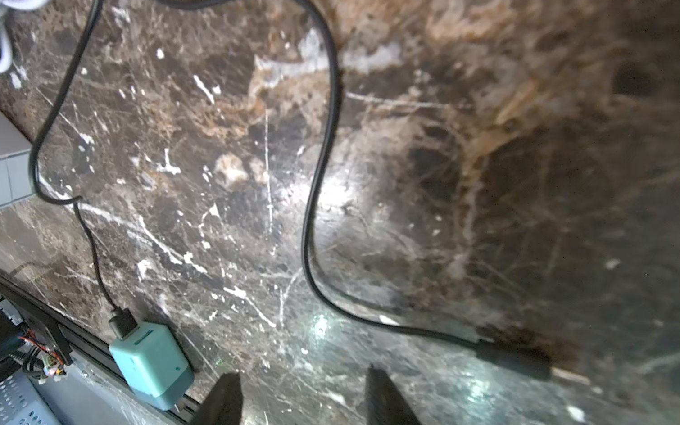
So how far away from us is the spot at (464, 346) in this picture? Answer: 0.099 meters
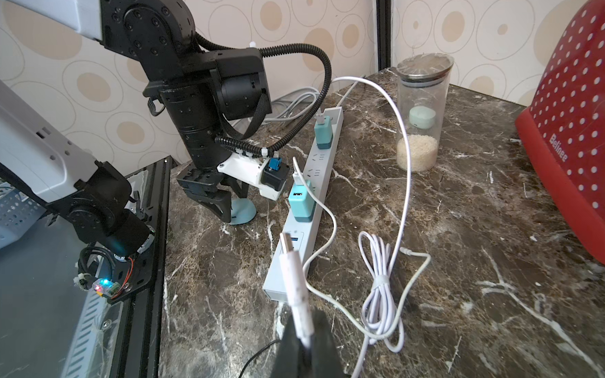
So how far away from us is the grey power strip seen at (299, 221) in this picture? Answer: 0.333 meters
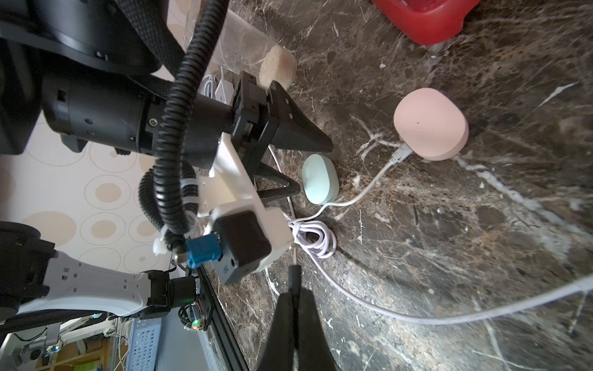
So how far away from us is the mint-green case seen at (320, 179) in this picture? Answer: 0.244 meters
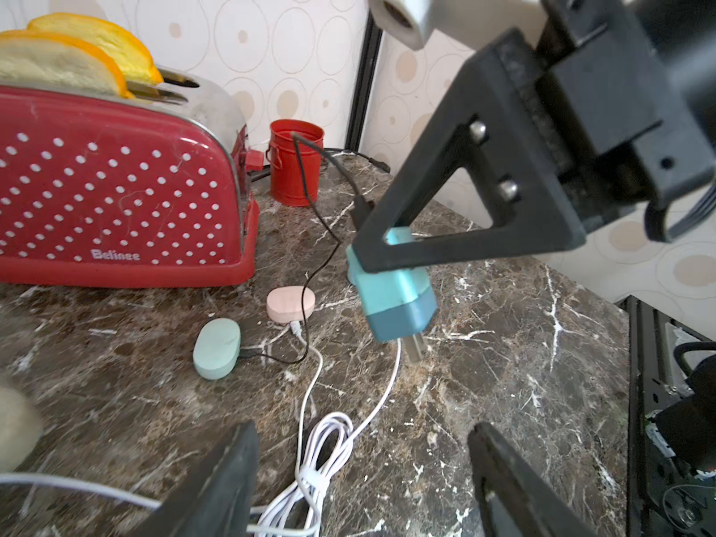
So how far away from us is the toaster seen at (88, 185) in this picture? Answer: 0.279 meters
